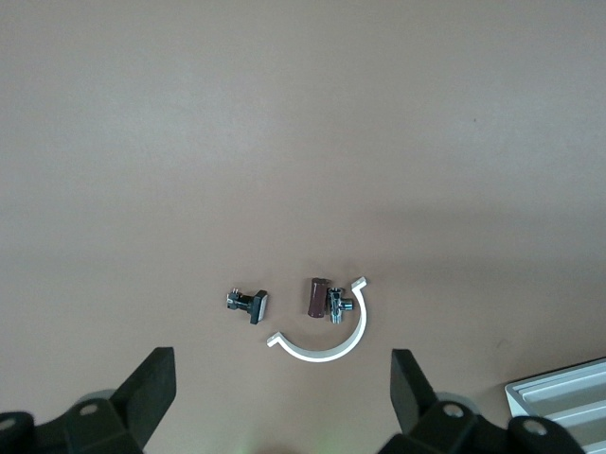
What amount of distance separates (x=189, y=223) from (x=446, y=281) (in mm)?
440

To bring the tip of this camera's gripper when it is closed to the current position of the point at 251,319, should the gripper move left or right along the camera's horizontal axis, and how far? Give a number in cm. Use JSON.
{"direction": "left", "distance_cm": 8.0}

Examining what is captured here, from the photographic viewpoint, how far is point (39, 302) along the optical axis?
2.084 ft

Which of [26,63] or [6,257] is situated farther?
[6,257]

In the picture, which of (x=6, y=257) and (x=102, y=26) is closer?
(x=102, y=26)

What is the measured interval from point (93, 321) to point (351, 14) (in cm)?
66.1

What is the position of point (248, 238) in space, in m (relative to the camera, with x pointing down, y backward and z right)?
(0.013, -0.609, -0.095)

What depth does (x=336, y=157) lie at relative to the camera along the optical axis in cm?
58.2

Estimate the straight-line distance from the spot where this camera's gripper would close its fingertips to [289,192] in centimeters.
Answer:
44.7

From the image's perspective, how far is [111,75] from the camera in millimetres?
564

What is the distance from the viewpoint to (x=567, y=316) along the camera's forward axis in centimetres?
62.6

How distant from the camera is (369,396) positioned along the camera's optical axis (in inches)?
25.95

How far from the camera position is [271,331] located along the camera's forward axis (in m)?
0.639

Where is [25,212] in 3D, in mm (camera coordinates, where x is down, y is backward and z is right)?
(-31, -606, -468)

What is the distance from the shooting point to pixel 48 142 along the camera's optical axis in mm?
584

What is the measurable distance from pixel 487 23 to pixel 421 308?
45.7cm

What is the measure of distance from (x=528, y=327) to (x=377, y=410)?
0.304 meters

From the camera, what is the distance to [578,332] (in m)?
0.631

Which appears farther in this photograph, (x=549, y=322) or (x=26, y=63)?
(x=549, y=322)

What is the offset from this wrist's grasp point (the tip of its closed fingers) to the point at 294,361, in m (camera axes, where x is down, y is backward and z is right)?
(0.169, -0.485, -0.011)

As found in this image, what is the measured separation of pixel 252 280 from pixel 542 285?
19.31 inches

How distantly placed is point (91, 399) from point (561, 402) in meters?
0.759

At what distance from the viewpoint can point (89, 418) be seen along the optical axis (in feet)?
0.334

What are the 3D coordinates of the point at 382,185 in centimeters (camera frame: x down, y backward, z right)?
(-7.3, -58.9, 12.2)

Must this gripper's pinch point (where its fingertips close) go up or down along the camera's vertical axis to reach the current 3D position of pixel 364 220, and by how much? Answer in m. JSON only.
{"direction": "up", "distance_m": 0.079}
